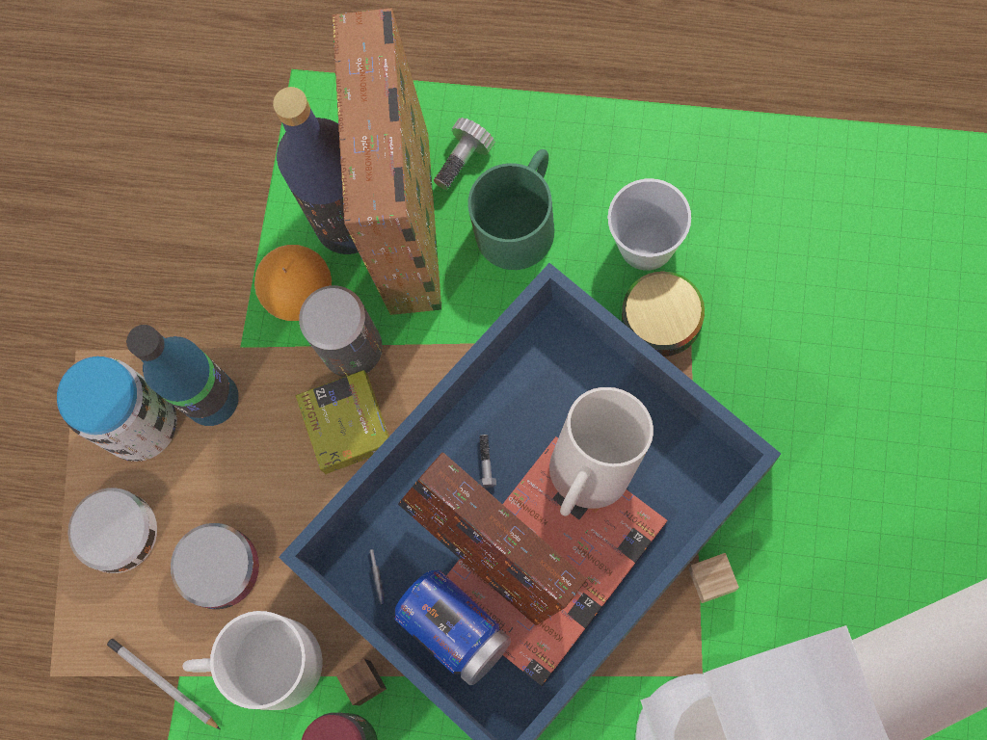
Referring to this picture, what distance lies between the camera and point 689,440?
1.437 metres

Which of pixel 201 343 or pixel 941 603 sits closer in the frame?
pixel 941 603

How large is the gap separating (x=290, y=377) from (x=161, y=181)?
1130mm

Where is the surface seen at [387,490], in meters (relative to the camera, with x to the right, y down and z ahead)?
(-0.109, 0.125, 1.448)

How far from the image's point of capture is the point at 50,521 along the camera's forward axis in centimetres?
235.6

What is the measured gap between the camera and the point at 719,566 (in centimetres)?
137.1

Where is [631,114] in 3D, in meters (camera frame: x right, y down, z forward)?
(0.152, -0.281, 1.536)

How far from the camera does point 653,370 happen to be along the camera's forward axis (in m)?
1.413

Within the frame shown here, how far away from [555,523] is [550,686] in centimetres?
16.1

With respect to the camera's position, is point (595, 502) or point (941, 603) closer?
point (941, 603)

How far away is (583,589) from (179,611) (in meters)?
0.415

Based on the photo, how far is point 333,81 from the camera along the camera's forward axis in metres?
1.572

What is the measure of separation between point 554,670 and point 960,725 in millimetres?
396

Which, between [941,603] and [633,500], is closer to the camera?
[941,603]

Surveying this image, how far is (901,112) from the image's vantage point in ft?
7.961

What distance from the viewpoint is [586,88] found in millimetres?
2481

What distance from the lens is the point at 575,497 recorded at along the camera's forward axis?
1317 mm
